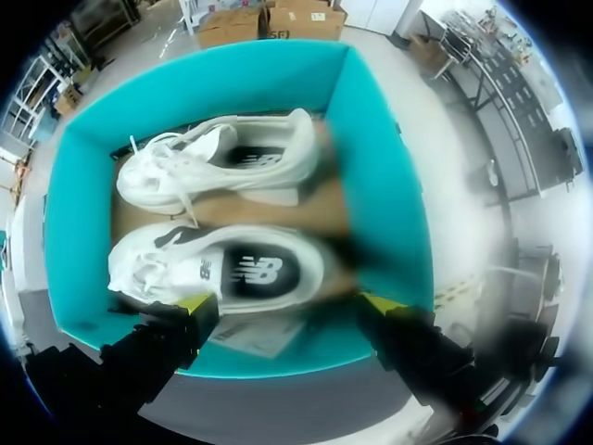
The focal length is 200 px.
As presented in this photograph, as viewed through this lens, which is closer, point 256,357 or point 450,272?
point 256,357

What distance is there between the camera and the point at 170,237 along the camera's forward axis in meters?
0.182

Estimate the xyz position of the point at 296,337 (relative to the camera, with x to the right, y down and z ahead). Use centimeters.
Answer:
(0.5, 9.5, 14.3)

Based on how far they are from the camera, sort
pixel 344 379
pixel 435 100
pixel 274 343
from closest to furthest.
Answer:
pixel 274 343
pixel 344 379
pixel 435 100

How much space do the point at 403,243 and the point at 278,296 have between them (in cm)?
12.8

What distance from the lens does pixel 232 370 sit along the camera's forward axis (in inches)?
3.88

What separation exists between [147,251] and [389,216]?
24.4 cm

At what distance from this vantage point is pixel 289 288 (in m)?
0.203

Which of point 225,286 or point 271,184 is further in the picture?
point 271,184

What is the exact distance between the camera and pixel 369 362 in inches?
9.76

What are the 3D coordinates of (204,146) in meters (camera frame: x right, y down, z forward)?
(-0.079, -0.072, 0.159)

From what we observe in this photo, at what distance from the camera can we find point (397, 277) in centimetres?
16.0

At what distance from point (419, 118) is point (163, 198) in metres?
0.489

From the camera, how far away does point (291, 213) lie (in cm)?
26.0

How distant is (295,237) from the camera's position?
0.556 ft

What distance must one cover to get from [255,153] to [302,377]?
1.097 ft

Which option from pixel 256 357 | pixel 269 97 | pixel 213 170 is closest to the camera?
pixel 256 357

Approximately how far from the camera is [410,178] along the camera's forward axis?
0.416 ft

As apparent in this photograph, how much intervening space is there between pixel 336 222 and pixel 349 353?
0.180 m

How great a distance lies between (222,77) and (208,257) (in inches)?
7.94

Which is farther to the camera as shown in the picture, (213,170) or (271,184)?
(271,184)

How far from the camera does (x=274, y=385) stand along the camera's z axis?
0.234 m

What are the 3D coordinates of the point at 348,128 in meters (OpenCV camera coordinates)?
(0.070, -0.114, 0.208)
